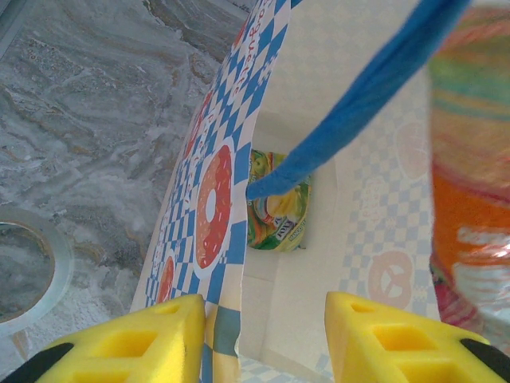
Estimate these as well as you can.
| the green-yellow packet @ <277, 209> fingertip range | 28 centimeters |
